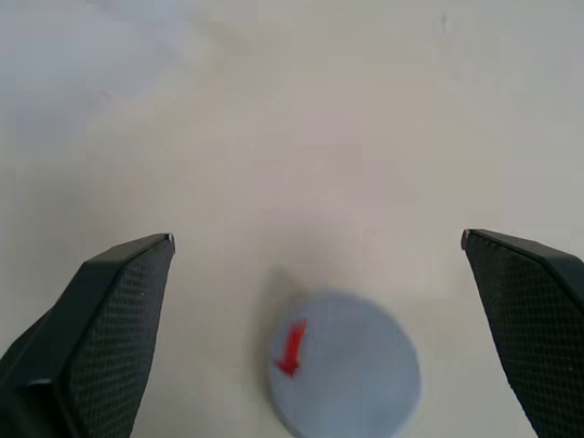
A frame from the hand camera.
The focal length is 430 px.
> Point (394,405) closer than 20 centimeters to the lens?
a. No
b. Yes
b.
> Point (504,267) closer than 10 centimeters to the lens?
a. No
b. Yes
b.
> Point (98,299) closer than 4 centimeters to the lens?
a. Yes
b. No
b.
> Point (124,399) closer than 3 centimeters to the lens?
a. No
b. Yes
a.
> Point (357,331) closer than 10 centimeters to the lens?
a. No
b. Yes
a.
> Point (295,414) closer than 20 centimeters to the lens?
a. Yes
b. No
a.
